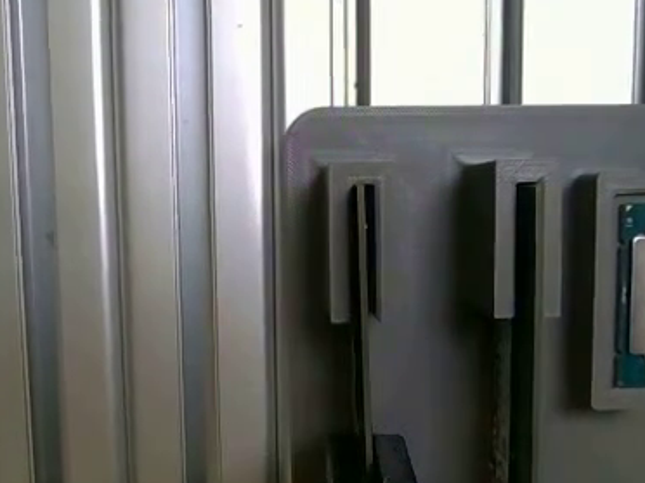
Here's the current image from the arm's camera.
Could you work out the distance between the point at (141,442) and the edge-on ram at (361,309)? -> 0.075 meters
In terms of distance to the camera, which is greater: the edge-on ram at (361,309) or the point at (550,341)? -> The point at (550,341)
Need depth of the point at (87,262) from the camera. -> 0.175 meters
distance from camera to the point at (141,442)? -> 0.177 meters
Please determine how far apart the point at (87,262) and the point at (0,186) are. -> 0.029 meters
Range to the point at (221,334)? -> 0.176 meters
